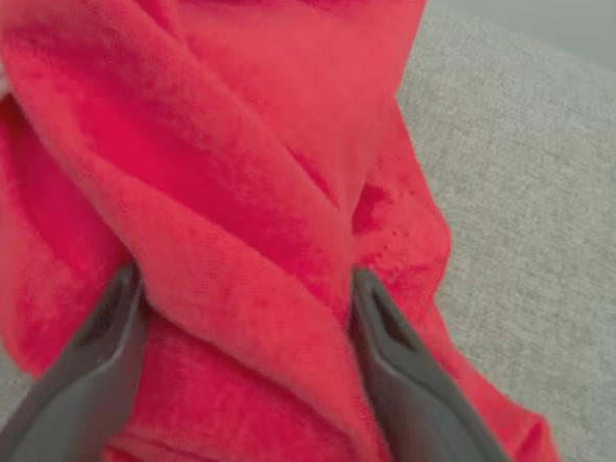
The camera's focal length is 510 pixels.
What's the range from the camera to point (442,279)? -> 4.6 inches
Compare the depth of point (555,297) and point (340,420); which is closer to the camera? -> Point (340,420)
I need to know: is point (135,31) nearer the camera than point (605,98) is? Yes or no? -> Yes
